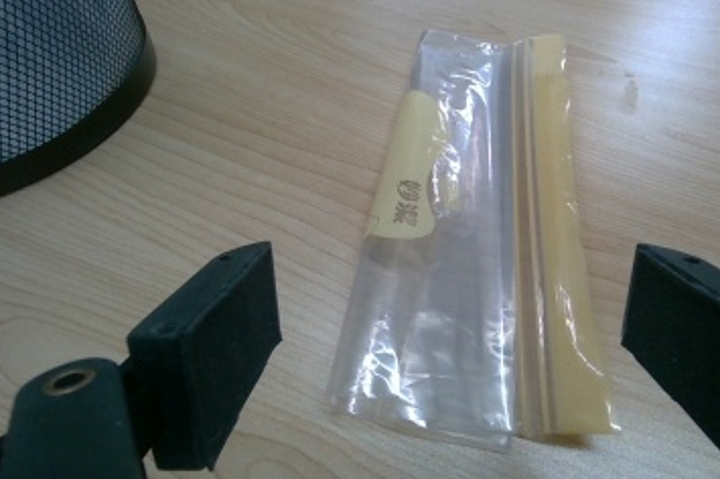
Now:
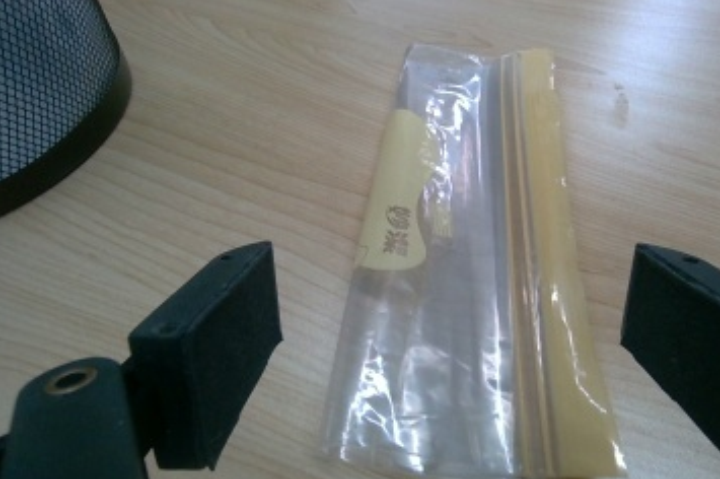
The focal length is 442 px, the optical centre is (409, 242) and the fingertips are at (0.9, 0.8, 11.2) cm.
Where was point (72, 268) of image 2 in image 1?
[99, 232]
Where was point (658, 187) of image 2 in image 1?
[663, 171]
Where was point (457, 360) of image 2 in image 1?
[461, 325]
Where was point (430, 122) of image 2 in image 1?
[443, 104]
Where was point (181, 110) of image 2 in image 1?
[203, 89]
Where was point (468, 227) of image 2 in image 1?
[476, 203]
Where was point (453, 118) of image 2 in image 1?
[464, 101]
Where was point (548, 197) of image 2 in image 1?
[555, 178]
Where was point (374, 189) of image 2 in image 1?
[386, 165]
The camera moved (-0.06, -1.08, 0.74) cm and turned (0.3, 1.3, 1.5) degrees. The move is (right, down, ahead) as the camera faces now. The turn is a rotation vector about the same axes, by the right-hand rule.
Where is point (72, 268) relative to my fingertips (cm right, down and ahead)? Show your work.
Same point in image 1: (99, 232)
Lens distortion: small
With the camera's turn undone = (99, 232) rotated by (-0.3, -1.3, -1.5) degrees = (84, 243)
Disparity in y = 243 - 268 = -25 px
Pixels from centre = 243 - 242 = 1 px
Depth = (focal length × move down - pixels from centre × move ahead) / disparity = (442 × (-1.08) - 1 × 0.74) / (-25) = (-477.36 - 0.74) / (-25) = -478.1 / (-25) = 19.1 cm
Right of the camera ≈ -14.8 cm
Down from the camera ≈ 1.1 cm
Offset = (right, down, depth) - fingertips = (-14.8, 1.1, 19.1) - (0.9, 0.8, 11.2) = (-15.7, 0.3, 7.9) cm
Between the fingers? no
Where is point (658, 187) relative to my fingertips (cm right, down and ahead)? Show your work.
Same point in image 1: (663, 171)
Lens distortion: small
With the camera's turn undone = (663, 171) rotated by (-0.3, -1.3, -1.5) degrees = (648, 168)
Disparity in y = 168 - 187 = -19 px
Pixels from centre = 168 - 242 = -74 px
Depth = (focal length × move down - pixels from centre × move ahead) / disparity = (442 × (-1.08) - (-74) × 0.74) / (-19) = (-477.36 - (-54.76)) / (-19) = -422.6 / (-19) = 22.2 cm
Right of the camera = (x - centre x) × depth / focal length = (658 - 409) × 22.2 / 442 = 12.5 cm
Down from the camera = (y - centre y) × depth / focal length = (187 - 242) × 22.2 / 442 = -2.8 cm
Offset = (right, down, depth) - fingertips = (12.5, -2.8, 22.2) - (0.9, 0.8, 11.2) = (11.6, -3.6, 11.0) cm
Between the fingers? no
